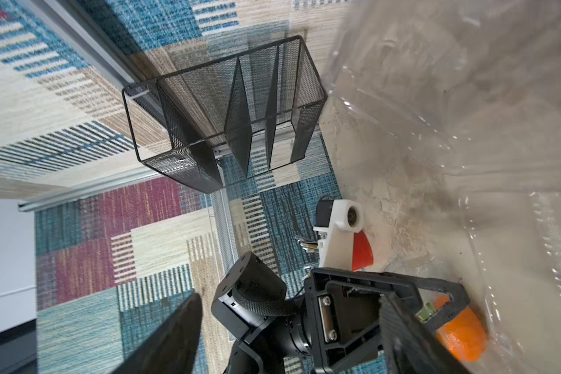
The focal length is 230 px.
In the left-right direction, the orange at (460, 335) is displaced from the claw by twenty centimetres to the right.
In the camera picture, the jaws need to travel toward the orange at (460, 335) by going down.
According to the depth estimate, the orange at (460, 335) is twenty-seven centimetres from the camera.
